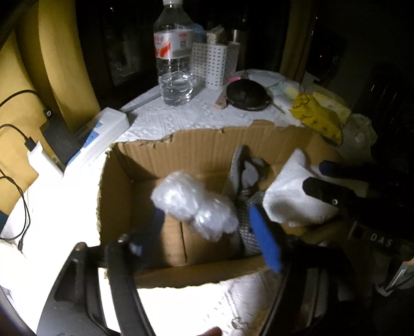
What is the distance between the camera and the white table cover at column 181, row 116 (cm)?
27.7
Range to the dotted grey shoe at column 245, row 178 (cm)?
16.2
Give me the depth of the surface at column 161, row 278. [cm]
9.0
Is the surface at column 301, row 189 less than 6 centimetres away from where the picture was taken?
Nope
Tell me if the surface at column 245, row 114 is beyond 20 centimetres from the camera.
Yep
